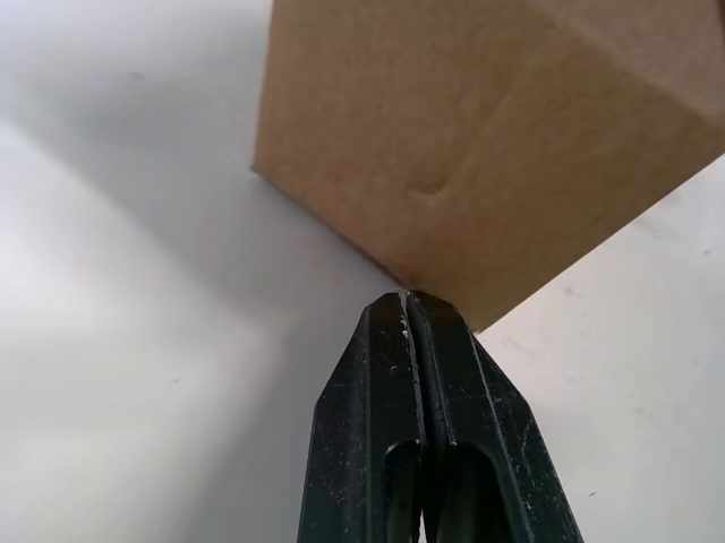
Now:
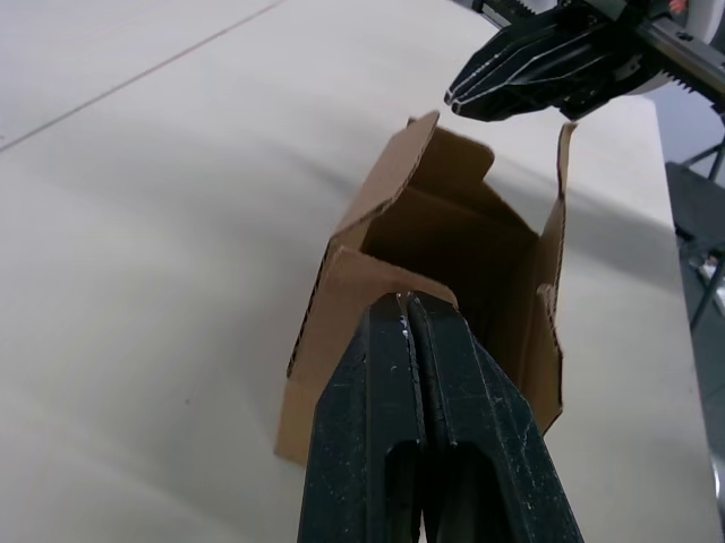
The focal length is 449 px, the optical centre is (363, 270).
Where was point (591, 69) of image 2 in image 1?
out of view
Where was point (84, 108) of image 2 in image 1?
out of view
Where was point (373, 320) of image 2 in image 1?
on the gripper
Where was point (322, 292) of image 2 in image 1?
moved
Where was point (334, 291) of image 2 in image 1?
moved
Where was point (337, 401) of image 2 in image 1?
on the gripper
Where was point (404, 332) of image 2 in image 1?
on the gripper
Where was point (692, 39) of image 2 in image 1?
out of view
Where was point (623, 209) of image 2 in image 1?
out of view
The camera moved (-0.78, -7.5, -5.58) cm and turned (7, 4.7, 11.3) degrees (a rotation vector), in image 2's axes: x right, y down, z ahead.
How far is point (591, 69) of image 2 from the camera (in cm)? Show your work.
In image 1: out of view, so can't triangulate
Depth ≈ 16.4 cm
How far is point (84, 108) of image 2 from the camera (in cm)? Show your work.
In image 1: out of view, so can't triangulate
Depth ≈ 26.8 cm
